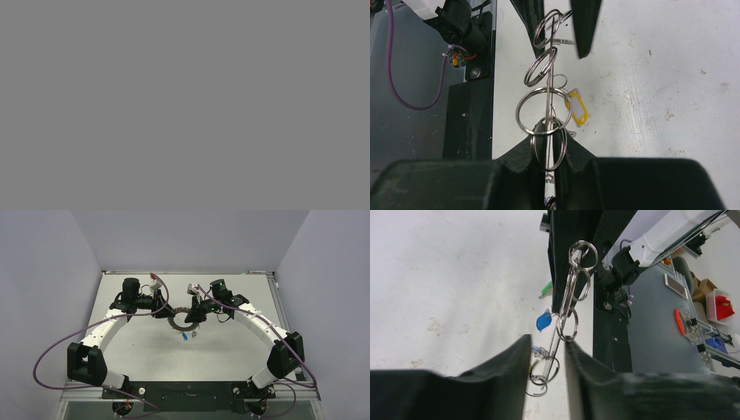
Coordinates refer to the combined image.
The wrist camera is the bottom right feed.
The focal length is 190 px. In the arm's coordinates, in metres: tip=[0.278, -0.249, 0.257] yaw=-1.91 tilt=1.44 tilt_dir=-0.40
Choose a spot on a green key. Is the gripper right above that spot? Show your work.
Green key: at (546, 289)
Going straight down, the gripper lands at: (488, 389)
Offset right in the picture ≈ 0.098 m
Offset up in the picture ≈ 0.254 m
Picture right, in the arm's axes = (cos(yaw), sin(yaw)) = (cos(-1.91), sin(-1.91)) = (-0.333, -0.943)
Picture up, in the arm's axes = (-sin(yaw), cos(yaw)) = (0.943, -0.333)
Move = offset right × picture right + offset up × picture up = 0.098 × (-0.333, -0.943) + 0.254 × (0.943, -0.333) = (0.207, -0.177) m
Goal = tip + move = (0.278, -0.249) + (0.207, -0.177) = (0.485, -0.426) m
Distance to move = √(0.207² + (-0.177)²) = 0.272 m
Lined up (within 0.02 m)? 0.272 ≥ 0.02, so no
